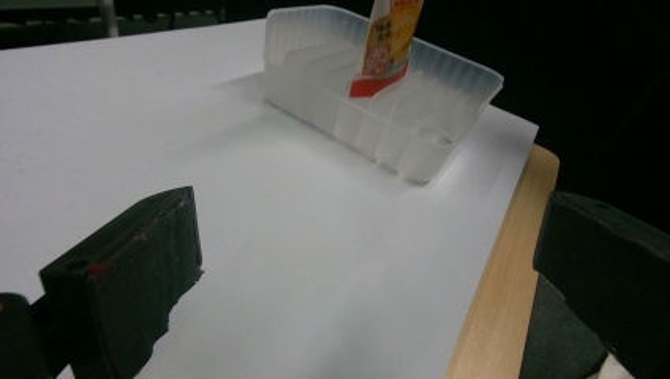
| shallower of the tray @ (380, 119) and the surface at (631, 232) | surface at (631, 232) |
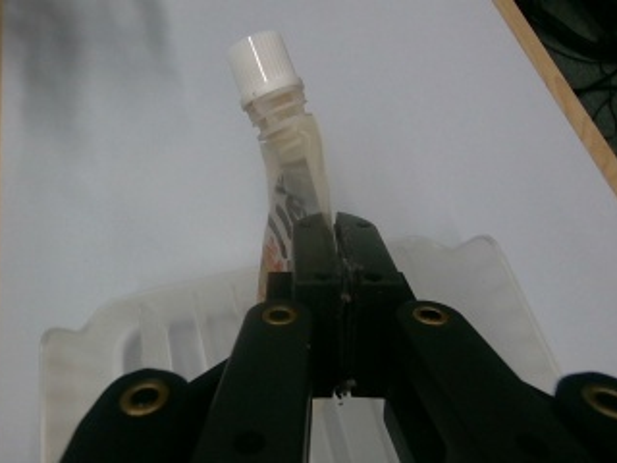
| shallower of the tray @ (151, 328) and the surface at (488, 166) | tray @ (151, 328) |
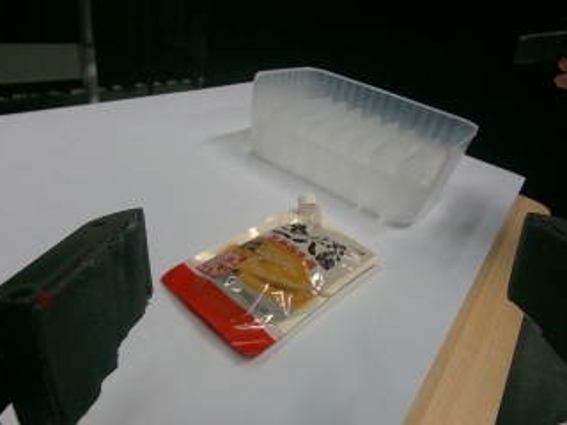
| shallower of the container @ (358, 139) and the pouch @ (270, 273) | pouch |
